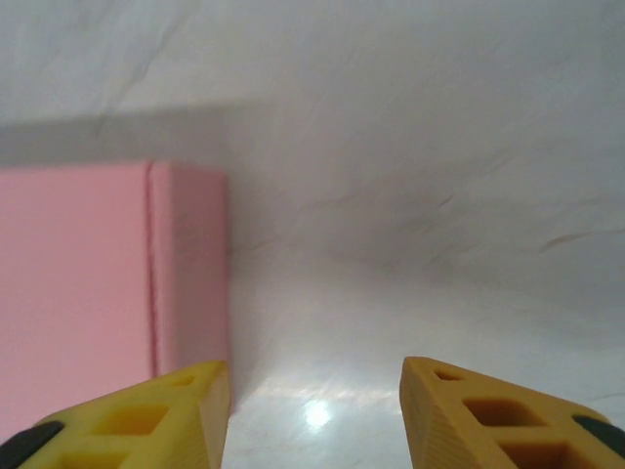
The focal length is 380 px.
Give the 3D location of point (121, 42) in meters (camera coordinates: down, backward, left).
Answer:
(-0.081, -0.160, 0.078)

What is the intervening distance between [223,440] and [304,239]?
0.246 feet

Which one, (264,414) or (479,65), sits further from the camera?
(264,414)

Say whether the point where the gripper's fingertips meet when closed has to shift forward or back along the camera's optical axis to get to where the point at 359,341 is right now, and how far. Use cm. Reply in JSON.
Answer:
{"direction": "forward", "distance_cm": 4.9}

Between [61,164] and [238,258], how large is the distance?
0.098 meters

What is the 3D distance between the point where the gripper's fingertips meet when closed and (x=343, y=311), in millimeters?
52

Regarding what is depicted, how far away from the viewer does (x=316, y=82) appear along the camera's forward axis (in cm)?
13.9

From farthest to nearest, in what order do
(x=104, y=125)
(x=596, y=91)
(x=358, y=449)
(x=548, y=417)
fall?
(x=104, y=125) → (x=358, y=449) → (x=596, y=91) → (x=548, y=417)

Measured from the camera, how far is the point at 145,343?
117 millimetres

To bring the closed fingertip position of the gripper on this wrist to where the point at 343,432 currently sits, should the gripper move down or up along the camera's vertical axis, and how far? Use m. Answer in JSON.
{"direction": "down", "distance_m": 0.040}

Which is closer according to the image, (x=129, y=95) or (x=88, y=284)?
(x=88, y=284)

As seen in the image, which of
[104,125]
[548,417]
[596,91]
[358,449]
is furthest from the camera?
[104,125]

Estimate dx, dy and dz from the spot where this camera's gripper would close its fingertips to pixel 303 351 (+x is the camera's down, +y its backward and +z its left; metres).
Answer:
(0.010, -0.056, 0.003)

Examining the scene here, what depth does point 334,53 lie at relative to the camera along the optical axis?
0.136 m

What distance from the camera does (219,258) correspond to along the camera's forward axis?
0.489 feet

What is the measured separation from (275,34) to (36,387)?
15.0 centimetres

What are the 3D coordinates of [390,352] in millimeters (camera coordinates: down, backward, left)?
(42, -139, -30)

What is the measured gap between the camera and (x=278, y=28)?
5.55 inches

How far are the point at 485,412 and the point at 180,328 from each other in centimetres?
9.1

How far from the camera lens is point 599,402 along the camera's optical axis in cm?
12.2

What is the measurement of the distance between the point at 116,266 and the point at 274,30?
0.100 metres

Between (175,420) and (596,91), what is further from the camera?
(596,91)

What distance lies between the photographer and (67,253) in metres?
0.122

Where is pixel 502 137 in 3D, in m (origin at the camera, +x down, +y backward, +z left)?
(-0.032, -0.123, -0.063)

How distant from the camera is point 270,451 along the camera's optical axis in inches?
6.14

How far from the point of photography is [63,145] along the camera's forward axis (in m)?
0.173

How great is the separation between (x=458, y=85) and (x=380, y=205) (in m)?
0.047
